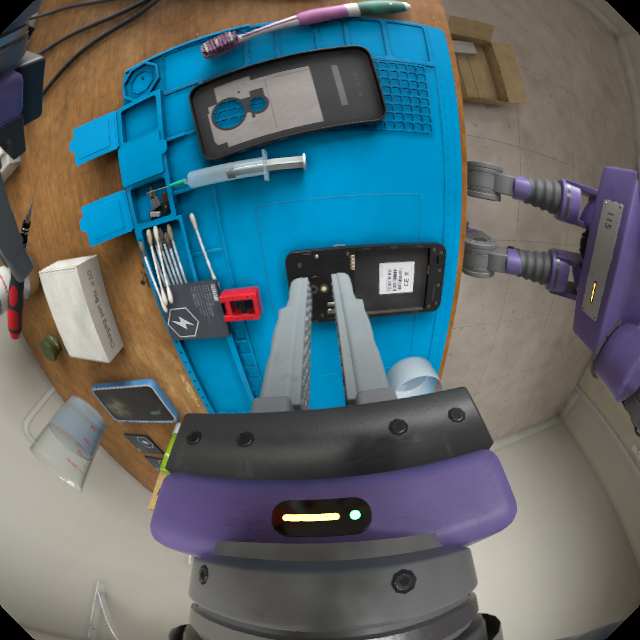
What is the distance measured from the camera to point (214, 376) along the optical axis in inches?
11.12

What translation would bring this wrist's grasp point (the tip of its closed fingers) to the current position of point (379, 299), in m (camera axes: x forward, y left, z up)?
(0.069, -0.055, -0.002)

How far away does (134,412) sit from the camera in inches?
12.24

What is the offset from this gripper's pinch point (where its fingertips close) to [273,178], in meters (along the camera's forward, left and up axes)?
(0.015, 0.038, 0.091)

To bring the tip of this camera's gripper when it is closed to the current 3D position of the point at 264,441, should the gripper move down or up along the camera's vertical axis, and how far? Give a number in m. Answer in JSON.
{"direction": "down", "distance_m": 0.050}

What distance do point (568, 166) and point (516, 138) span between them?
1.397 ft

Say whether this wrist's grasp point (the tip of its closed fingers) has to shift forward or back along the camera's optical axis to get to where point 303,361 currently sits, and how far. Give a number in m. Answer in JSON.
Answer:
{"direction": "back", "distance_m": 0.069}

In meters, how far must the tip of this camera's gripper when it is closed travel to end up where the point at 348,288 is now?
0.029

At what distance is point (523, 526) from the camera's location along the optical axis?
1.066m

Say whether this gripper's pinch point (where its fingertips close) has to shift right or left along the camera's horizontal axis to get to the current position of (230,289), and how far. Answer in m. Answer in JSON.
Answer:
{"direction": "left", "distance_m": 0.083}

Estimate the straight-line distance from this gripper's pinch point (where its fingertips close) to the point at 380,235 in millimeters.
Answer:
84

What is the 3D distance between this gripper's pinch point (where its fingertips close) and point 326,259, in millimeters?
52

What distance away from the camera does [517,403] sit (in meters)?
1.572

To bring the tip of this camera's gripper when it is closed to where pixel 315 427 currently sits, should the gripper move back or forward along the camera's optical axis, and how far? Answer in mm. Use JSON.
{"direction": "back", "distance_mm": 108}

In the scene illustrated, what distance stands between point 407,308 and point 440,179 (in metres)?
0.125

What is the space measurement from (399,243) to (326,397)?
0.642 feet

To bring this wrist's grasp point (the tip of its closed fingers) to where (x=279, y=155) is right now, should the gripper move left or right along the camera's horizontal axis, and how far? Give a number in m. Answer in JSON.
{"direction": "left", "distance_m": 0.033}

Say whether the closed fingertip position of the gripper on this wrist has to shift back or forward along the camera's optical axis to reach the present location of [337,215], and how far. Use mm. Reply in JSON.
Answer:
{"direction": "forward", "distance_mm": 33}

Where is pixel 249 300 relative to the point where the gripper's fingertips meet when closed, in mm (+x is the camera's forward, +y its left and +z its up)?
(69, 67, -3)

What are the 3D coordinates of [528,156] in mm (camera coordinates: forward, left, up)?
(728, -944, 741)
